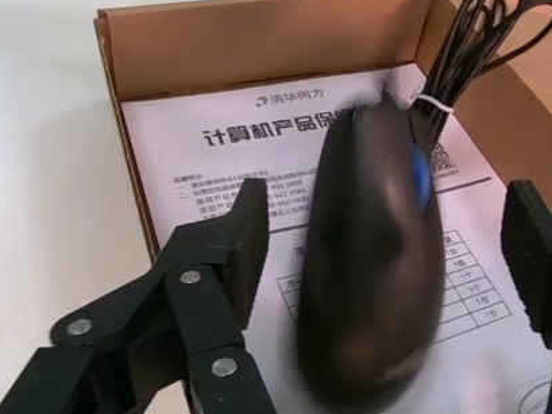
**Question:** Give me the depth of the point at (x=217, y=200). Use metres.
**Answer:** 0.26 metres

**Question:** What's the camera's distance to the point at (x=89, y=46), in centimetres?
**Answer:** 32 centimetres

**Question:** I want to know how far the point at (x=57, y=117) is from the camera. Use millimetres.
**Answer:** 283 millimetres

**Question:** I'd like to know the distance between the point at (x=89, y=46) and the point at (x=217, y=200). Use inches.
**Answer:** 5 inches

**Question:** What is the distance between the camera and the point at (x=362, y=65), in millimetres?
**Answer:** 321 millimetres

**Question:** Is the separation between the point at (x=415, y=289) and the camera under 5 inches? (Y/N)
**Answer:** N

